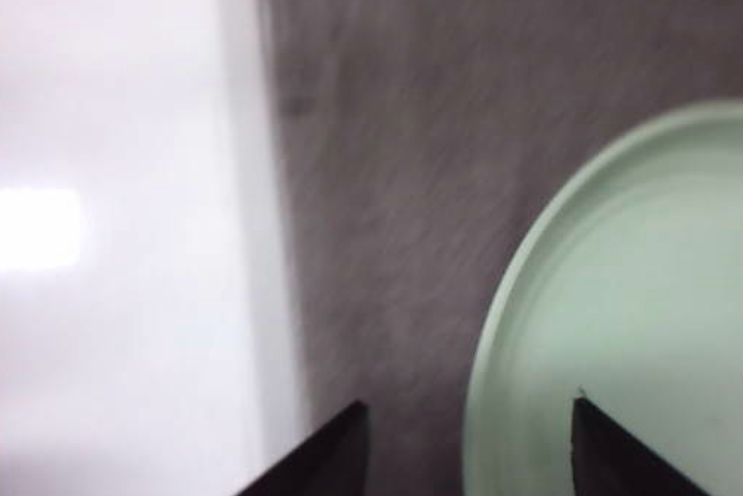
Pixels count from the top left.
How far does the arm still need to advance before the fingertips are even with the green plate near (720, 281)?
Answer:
12.0 centimeters
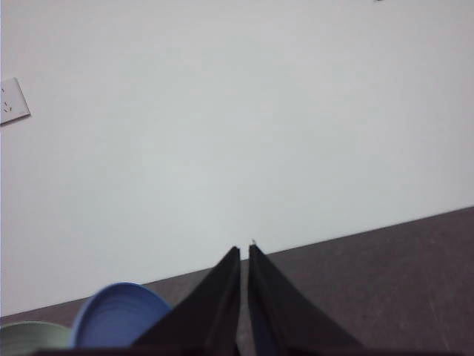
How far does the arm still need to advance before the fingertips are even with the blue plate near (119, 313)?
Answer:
19.0 centimeters
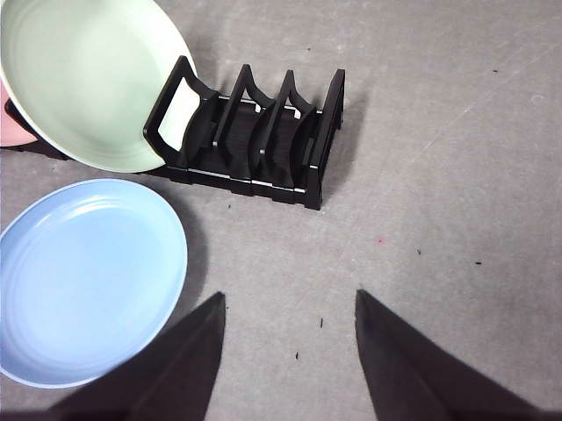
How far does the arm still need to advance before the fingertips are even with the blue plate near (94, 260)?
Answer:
24.5 centimeters
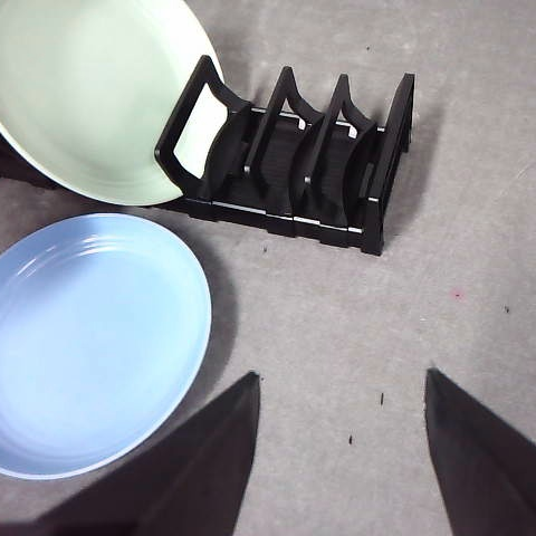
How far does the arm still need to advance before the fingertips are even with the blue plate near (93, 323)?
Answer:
24.4 centimeters
